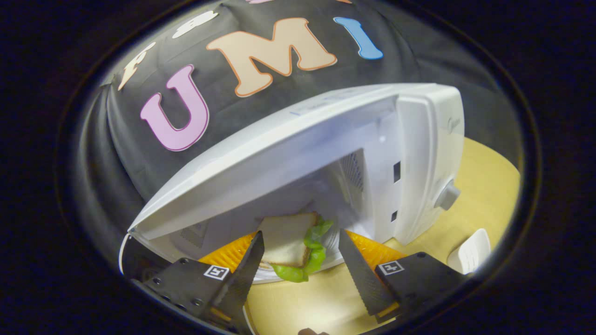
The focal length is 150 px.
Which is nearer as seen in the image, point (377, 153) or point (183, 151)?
point (377, 153)

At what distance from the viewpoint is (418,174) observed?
0.10 metres

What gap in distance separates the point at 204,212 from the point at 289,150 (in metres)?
0.08

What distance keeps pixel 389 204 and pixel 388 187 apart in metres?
0.03

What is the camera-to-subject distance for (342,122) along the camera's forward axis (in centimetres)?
7.6

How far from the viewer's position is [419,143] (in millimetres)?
79

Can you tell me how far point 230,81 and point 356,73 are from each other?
17.08 inches

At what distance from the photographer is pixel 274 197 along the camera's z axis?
1.222 feet

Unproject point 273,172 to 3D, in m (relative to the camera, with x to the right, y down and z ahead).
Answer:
(-0.013, 0.001, 0.082)

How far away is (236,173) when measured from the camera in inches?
3.02

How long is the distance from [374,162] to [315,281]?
241mm

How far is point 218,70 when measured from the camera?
296 millimetres

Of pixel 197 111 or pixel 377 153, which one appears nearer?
pixel 377 153

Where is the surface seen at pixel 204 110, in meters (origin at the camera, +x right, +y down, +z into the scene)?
(-0.288, -0.214, 0.356)

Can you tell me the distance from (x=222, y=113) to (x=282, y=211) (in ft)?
1.20

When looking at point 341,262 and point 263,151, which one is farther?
point 341,262

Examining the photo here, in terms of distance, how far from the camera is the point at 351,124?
7.8cm

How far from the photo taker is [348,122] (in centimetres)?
7.7

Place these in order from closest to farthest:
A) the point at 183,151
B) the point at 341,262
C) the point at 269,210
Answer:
the point at 341,262
the point at 269,210
the point at 183,151

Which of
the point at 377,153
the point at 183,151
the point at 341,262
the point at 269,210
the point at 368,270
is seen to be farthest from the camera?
the point at 183,151

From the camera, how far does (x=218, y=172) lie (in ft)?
0.24

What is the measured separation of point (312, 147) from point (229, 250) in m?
0.11

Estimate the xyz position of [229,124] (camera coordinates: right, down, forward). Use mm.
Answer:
(-210, -164, 402)
